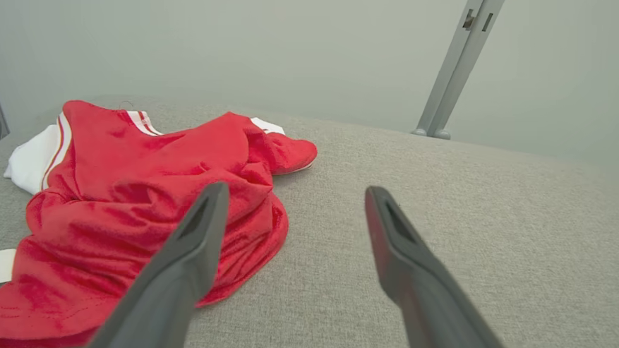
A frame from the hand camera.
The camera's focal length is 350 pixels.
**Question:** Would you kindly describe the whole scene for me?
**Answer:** A crumpled red fabric item with white trim lies on the left side of a grey, textured surface. Two blurry grey gripper fingers reach in from the bottom of the view. Behind the surface is a plain pale wall or panel, with a slanted metallic post toward the upper right.

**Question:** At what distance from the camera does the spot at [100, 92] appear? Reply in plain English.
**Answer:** The depth is 60.5 cm.

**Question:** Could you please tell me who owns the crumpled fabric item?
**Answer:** The photo can't show who owns it.

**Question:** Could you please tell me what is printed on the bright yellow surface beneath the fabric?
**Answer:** The surface is actually grey, with no visible print.

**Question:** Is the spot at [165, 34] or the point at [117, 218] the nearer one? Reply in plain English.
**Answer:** The point at [117, 218] is nearer the lens.

